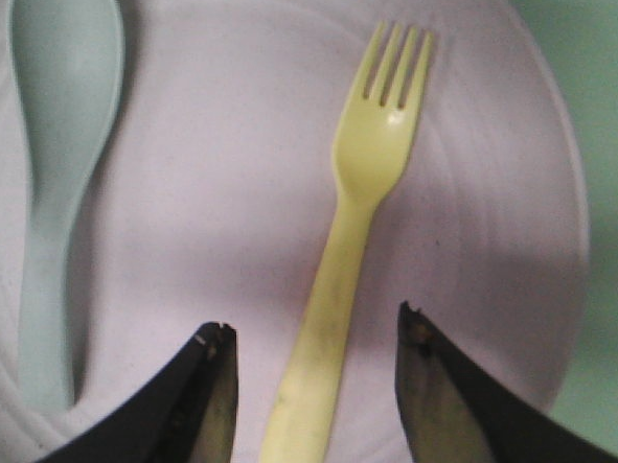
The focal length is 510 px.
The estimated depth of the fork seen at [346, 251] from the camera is 17.3 centimeters.
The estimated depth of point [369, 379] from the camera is 18.4 centimeters.
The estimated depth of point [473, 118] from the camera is 17.3 centimeters.
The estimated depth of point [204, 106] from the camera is 17.8 centimeters.
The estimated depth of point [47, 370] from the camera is 17.6 centimeters.
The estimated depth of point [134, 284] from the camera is 18.3 centimeters.
